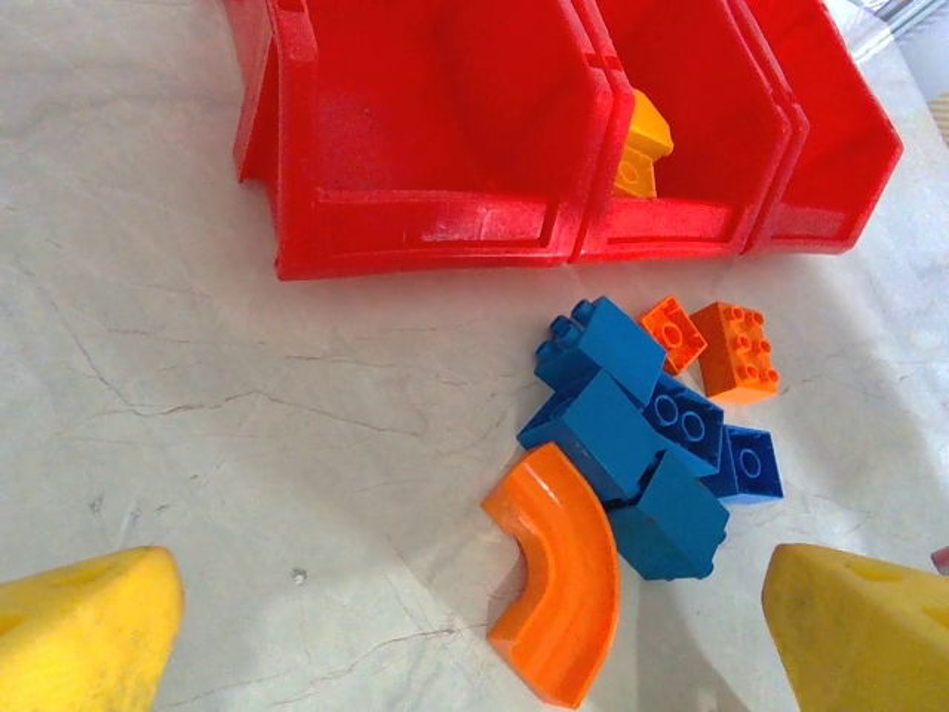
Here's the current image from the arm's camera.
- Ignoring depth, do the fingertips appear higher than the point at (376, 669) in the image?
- Yes.
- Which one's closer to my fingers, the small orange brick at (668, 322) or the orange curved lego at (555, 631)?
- The orange curved lego.
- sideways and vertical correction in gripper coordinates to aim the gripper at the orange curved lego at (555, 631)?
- Right 1.2 inches, down 3.9 inches.
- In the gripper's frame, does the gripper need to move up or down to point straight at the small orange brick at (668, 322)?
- Down.
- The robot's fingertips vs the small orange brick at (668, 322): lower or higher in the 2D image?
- Lower.
